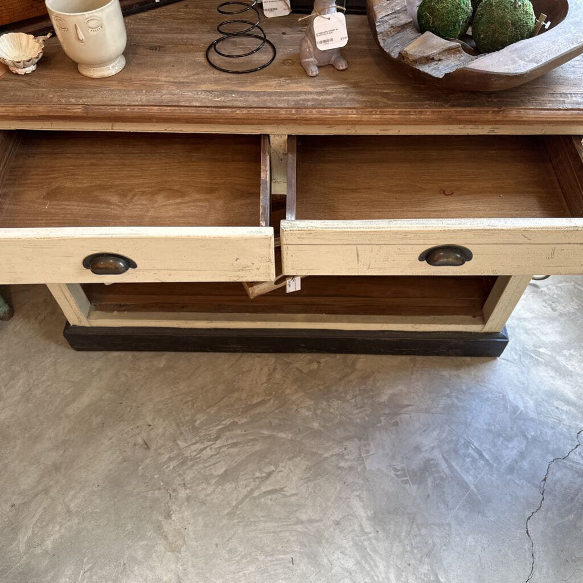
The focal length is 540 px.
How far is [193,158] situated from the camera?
999 millimetres

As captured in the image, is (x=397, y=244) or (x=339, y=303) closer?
(x=397, y=244)

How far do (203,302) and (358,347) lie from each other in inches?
14.4

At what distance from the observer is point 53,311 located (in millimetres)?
1367

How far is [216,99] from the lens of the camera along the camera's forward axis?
0.85 metres

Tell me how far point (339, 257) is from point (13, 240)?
479 millimetres

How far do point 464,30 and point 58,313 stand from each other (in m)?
1.10

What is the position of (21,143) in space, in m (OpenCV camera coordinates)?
(-0.50, -0.28, 1.01)

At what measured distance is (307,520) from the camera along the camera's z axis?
105 cm

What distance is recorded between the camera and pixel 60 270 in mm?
839

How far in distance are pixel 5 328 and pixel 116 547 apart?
629 millimetres

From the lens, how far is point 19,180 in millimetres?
960

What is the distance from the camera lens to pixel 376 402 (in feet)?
3.96

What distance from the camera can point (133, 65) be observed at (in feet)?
2.99

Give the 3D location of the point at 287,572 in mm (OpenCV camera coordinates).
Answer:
(-8, 516, 998)

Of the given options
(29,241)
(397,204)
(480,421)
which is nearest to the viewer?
(29,241)

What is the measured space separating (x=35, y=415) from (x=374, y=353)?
30.4 inches

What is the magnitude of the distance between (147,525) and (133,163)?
69cm

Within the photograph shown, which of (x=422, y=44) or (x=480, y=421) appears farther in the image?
(x=480, y=421)

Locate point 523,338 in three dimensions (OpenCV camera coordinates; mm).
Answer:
(558, 113, 1309)

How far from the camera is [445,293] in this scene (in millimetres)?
1217

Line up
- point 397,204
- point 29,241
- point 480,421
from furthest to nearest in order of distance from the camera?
point 480,421
point 397,204
point 29,241
